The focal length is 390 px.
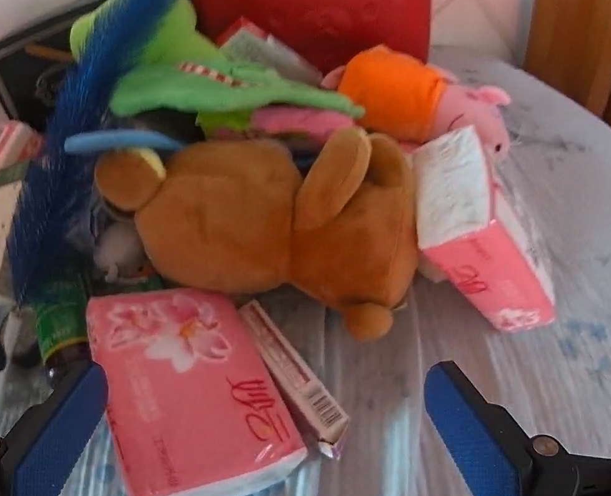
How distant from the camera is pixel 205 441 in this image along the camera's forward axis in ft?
0.489

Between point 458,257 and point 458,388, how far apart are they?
11.3 cm

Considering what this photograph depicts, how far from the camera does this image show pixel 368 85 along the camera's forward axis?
0.345 meters

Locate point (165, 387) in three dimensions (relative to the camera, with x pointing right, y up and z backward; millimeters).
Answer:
(-64, -65, -162)

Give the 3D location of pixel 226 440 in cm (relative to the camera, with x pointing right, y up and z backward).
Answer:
(-3.4, -8.6, -15.3)

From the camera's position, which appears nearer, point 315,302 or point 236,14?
point 315,302

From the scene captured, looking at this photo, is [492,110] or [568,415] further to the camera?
[492,110]

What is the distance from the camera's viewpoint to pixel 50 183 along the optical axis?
0.221 metres

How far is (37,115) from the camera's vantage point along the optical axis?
39.2 cm

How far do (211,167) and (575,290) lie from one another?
29.6cm

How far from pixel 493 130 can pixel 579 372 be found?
0.722 ft

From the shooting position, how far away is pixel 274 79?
0.279m

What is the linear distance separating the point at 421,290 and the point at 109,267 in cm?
22.6

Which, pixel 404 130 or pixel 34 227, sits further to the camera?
pixel 404 130

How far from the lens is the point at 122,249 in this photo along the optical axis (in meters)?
0.251

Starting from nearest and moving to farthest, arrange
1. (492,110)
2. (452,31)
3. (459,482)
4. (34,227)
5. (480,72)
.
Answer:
(459,482), (34,227), (492,110), (480,72), (452,31)

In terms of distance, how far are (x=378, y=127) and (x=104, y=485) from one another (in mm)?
373

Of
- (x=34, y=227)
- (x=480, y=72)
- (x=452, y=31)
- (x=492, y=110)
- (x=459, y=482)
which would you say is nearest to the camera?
(x=459, y=482)

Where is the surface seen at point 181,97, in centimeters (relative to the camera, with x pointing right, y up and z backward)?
(-7.4, 9.2, -21.2)

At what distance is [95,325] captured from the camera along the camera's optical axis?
6.96 inches

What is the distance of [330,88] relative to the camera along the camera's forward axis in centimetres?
37.2

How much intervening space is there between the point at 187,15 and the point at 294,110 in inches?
8.33

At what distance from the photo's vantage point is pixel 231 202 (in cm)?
19.4
